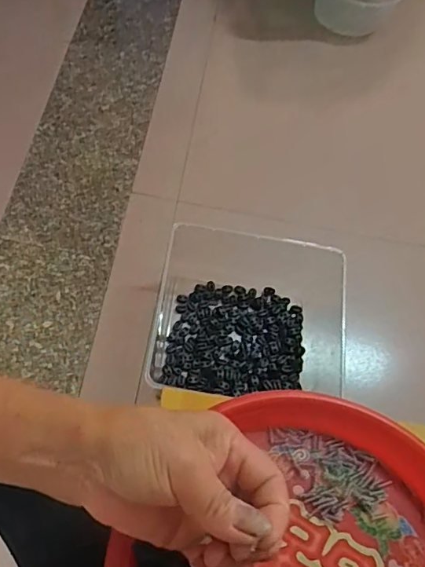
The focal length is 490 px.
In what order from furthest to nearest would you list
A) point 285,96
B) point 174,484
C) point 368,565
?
point 285,96 → point 368,565 → point 174,484

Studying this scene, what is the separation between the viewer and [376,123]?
5.461ft

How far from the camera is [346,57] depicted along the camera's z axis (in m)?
1.569

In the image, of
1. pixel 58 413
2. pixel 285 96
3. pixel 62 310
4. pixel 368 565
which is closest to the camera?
pixel 58 413

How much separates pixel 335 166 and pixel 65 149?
940 millimetres

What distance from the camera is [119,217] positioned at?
3.435 ft

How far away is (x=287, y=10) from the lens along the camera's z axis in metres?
1.487

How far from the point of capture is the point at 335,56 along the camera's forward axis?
5.137 ft

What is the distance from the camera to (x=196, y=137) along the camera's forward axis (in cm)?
166.1

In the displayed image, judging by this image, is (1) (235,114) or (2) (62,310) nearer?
(2) (62,310)

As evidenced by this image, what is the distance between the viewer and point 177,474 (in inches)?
8.77

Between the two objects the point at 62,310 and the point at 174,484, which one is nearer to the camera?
the point at 174,484

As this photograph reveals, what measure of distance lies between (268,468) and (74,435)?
10.2 centimetres

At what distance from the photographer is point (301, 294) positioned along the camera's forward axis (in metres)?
0.996

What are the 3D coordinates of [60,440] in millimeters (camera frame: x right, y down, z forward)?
(-80, 83, 243)

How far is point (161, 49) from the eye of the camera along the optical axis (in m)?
1.384

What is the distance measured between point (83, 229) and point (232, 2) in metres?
0.875

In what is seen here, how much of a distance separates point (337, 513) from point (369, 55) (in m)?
1.524

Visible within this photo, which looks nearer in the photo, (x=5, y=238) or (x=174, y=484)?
(x=174, y=484)

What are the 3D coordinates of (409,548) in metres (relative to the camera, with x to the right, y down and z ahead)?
(0.125, 0.173, 0.327)

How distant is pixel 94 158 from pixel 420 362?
2.722 ft

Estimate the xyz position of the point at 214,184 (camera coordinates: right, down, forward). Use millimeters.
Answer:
(-9, -331, 1742)

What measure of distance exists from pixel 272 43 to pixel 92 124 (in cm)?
64.9
